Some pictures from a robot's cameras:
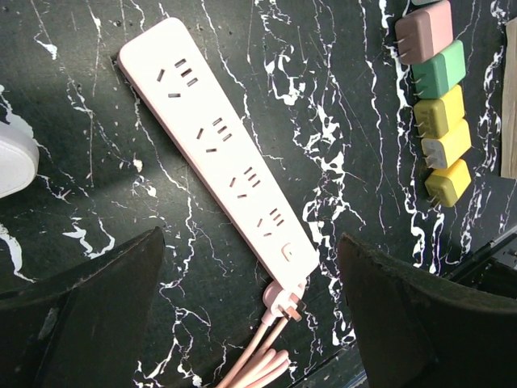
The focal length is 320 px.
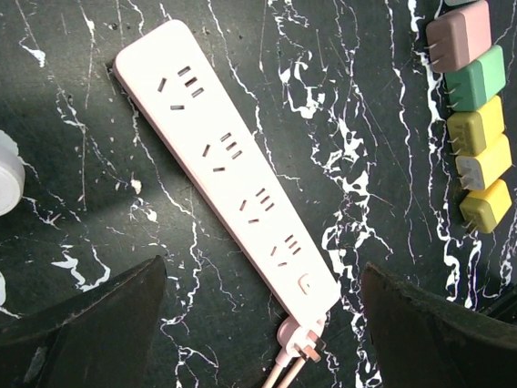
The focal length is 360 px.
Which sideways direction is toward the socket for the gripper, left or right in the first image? left
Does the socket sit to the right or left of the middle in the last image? left
